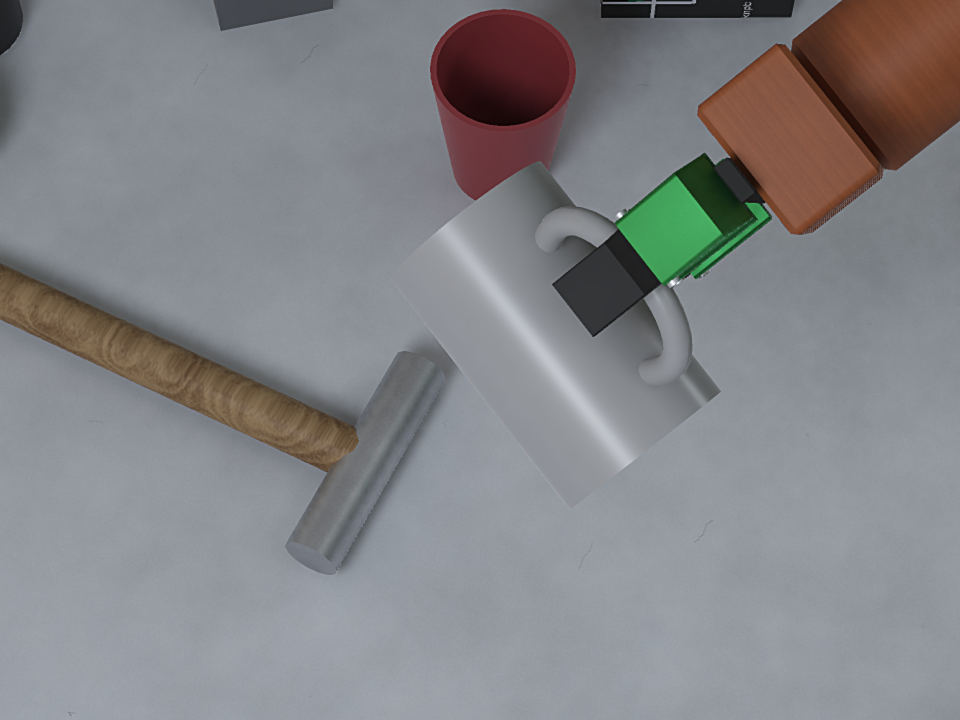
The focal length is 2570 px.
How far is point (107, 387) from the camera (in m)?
1.231
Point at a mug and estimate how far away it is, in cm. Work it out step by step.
Position in the image: (542, 343)
Edge pixels: (470, 205), (655, 443)
Apparent size = √((655 - 470)² + (443 - 205)²) = 301 px
True size ≈ 10.3 cm
Depth = focal length × true size / apparent size = 2570 × 10.3 / 301 = 87.9 cm
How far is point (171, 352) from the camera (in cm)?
121.2
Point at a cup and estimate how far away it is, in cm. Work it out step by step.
Position in the image: (500, 90)
Edge pixels: (439, 115), (573, 83)
Apparent size = √((573 - 439)² + (115 - 83)²) = 138 px
True size ≈ 6.5 cm
Depth = focal length × true size / apparent size = 2570 × 6.5 / 138 = 121.1 cm
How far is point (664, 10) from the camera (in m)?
1.325
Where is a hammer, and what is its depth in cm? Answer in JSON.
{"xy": [249, 408], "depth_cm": 120.0}
